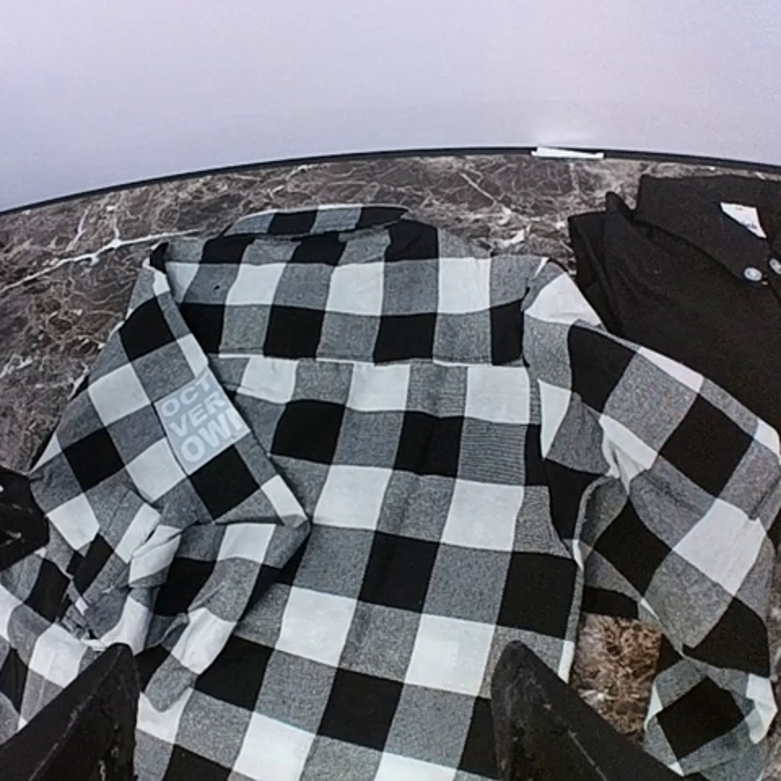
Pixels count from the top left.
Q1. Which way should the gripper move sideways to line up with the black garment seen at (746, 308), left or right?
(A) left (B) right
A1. (B)

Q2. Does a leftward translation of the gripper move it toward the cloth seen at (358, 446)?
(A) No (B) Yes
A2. (A)

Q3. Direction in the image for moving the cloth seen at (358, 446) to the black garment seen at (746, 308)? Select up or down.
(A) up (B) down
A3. (A)

